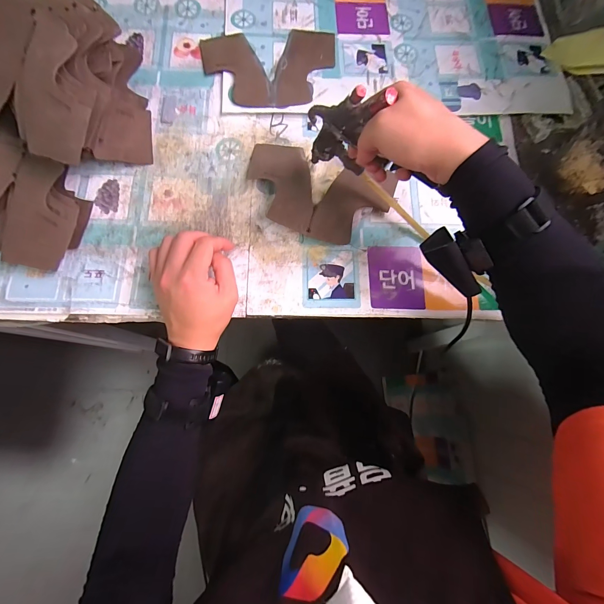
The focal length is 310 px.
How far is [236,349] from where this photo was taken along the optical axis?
112.9 centimetres

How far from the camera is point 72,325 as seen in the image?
2.395 ft

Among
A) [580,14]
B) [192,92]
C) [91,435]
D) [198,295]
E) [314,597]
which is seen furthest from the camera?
[91,435]

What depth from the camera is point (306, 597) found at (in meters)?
0.24

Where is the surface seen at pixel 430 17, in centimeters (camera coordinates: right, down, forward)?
(21.5, -47.4, 51.9)

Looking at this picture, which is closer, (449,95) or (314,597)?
(314,597)

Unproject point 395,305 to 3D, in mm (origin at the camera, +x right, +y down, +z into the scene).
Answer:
(117, 4, 392)

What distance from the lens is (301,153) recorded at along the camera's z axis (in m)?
0.44

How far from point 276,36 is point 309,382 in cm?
59.2

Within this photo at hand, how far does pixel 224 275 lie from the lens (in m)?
0.35

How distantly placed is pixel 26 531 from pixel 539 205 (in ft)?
6.35

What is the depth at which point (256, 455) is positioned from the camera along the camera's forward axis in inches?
19.12

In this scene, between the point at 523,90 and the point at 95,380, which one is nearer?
the point at 523,90

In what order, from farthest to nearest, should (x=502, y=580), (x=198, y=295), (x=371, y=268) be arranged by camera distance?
1. (x=371, y=268)
2. (x=198, y=295)
3. (x=502, y=580)

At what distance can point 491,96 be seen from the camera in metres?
0.47

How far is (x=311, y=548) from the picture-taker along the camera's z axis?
0.872ft

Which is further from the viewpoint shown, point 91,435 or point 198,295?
point 91,435

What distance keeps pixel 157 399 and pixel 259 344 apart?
810 millimetres

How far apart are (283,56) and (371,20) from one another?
0.548 ft

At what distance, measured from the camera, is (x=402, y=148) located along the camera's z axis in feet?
0.89

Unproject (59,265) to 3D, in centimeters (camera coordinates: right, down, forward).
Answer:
(-29.9, -4.5, 38.4)

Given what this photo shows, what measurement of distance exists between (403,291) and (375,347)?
855mm

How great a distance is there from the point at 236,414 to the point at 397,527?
405mm
